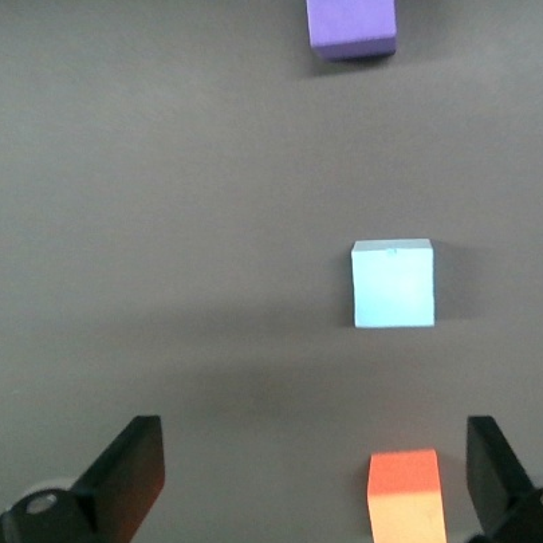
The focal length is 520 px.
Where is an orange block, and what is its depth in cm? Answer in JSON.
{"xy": [405, 491], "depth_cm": 42.6}
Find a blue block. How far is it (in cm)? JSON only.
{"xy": [393, 270], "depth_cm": 37.6}
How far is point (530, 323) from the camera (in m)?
0.445
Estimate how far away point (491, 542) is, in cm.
8.6
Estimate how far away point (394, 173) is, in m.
0.436
